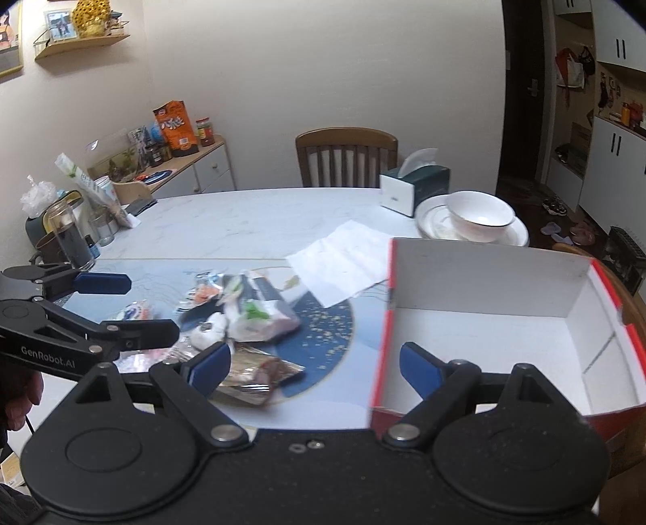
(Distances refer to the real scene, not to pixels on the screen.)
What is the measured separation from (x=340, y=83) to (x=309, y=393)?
1202 mm

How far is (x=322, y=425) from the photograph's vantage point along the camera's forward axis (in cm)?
27.4

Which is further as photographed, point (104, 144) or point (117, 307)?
point (104, 144)

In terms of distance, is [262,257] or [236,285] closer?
[236,285]

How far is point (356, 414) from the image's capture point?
280 mm

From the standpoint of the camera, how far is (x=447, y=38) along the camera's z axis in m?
0.842

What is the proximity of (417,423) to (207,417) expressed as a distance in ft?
0.157

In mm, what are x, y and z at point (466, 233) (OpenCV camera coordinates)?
(225, -64, 408)

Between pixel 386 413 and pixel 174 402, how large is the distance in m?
0.143

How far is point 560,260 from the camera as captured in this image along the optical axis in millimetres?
278

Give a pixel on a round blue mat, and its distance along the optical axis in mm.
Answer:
(323, 335), 367 mm

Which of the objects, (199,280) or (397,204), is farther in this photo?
(397,204)

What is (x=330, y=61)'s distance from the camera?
1009mm

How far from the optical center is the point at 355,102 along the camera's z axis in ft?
3.641

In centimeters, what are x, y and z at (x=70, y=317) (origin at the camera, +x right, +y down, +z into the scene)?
(-14.0, 2.4, 12.8)

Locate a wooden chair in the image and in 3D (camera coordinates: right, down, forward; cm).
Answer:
(345, 160), at (12.6, -51.5, 126.5)

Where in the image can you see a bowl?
[476, 220]

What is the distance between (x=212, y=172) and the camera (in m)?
1.226

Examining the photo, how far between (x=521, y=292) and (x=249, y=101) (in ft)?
4.265

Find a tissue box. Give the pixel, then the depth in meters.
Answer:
(413,188), 0.530 meters

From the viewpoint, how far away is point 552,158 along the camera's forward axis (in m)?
2.073
